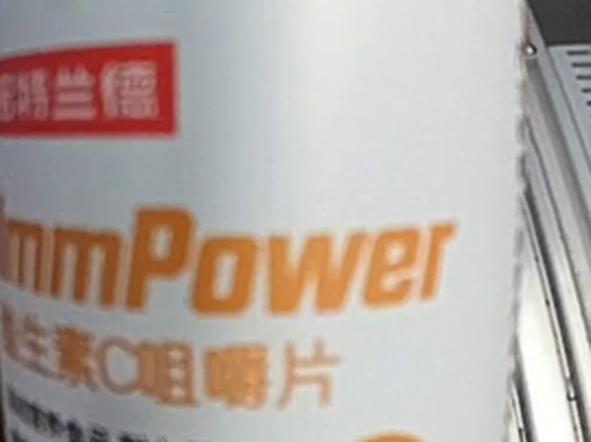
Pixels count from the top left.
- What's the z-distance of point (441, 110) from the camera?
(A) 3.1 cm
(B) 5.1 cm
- B
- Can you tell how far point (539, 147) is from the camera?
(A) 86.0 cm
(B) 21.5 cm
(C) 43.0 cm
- C
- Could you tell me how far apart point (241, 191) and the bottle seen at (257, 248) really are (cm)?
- 0.4 cm
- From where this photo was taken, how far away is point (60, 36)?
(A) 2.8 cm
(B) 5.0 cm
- B
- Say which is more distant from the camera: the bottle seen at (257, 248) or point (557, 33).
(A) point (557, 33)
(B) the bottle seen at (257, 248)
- A
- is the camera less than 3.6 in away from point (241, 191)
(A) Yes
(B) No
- A
